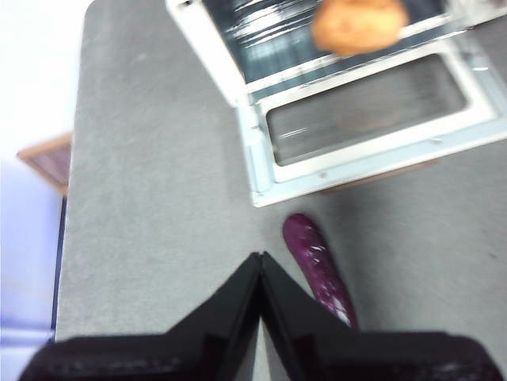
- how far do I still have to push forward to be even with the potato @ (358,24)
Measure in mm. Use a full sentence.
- The approach depth from the fingertips to the potato @ (358,24) is about 271 mm.
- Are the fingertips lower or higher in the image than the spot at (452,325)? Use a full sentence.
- The fingertips are higher in the image.
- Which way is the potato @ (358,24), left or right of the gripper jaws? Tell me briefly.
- The potato @ (358,24) is positioned to the gripper's right.
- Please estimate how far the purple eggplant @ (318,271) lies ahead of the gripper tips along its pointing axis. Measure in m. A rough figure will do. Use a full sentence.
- The forward offset of the purple eggplant @ (318,271) from the gripper's fingertips along the approach axis is 0.22 m.
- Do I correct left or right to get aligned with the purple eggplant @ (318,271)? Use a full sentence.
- Horizontally, the purple eggplant @ (318,271) is offset from the gripper to the right.
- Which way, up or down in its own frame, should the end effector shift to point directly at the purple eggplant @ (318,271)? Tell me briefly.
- Move down.
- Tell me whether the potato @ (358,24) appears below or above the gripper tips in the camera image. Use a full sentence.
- The potato @ (358,24) appears above the gripper tips in the camera image.
